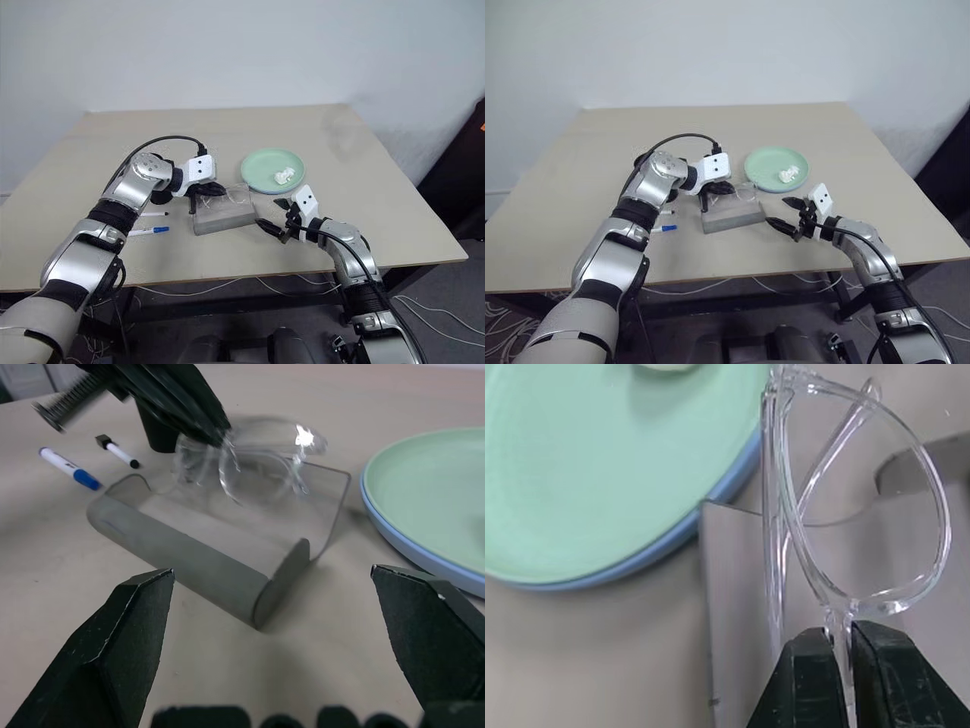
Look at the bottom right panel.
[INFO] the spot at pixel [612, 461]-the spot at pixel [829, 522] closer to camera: the spot at pixel [829, 522]
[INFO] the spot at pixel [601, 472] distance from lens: 24 centimetres
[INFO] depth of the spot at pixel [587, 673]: 22 centimetres
